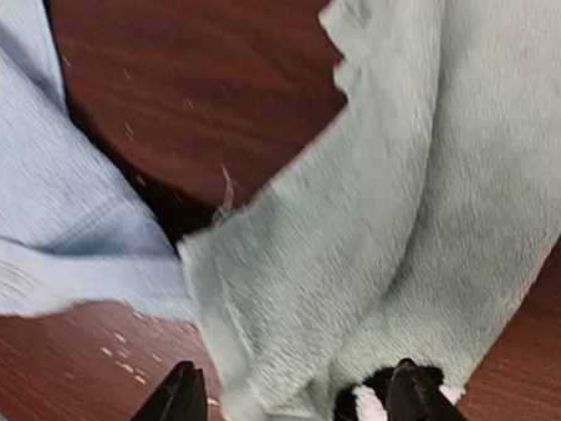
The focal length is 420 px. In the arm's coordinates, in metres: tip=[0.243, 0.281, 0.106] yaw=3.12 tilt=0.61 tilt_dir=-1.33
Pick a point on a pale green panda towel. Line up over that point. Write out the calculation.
Pale green panda towel: pixel (469, 108)
Going straight down, the gripper lands at: (322, 327)
Error right in the picture ≈ 0.062 m
Error up in the picture ≈ 0.083 m
Picture right, in the arm's axes = (cos(yaw), sin(yaw)) = (cos(3.12), sin(3.12)) = (-1.000, 0.022)
Picture up, in the arm's axes = (-sin(yaw), cos(yaw)) = (-0.022, -1.000)
Move = error right × picture right + error up × picture up = 0.062 × (-1.000, 0.022) + 0.083 × (-0.022, -1.000) = (-0.064, -0.082) m
New position = tip + move = (0.243, 0.281) + (-0.064, -0.082) = (0.179, 0.199) m
Distance to move = √((-0.064)² + (-0.082)²) = 0.104 m
Lined up before moving (within 0.02 m)? 0.104 ≥ 0.02, so no
